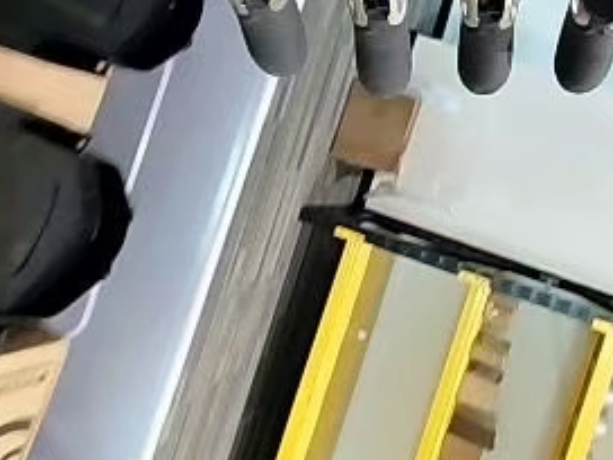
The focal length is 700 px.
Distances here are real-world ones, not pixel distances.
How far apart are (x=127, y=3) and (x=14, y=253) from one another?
161 millimetres

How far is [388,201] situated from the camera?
1.743 meters

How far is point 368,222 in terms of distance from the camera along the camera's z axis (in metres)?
1.714

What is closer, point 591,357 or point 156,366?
point 156,366

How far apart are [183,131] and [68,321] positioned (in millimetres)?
158

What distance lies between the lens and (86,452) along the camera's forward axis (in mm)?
572

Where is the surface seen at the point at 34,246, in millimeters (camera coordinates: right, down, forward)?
(-159, 10, 456)

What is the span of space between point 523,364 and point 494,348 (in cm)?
7.2

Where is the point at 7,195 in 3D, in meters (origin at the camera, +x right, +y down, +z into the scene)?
(-0.161, -0.019, 0.419)

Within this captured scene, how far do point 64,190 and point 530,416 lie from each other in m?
1.253

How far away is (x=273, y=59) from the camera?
0.167 meters

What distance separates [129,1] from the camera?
443mm

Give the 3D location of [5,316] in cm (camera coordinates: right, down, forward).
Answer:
(-17.4, 5.1, 45.2)

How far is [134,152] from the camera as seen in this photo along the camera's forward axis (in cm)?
54.2

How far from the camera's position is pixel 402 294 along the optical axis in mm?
1620

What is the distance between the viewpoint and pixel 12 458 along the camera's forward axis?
19.49 inches

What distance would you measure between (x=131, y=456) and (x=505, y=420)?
109.6 cm

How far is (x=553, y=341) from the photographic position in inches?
57.38

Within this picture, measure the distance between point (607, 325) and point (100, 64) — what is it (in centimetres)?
124.7
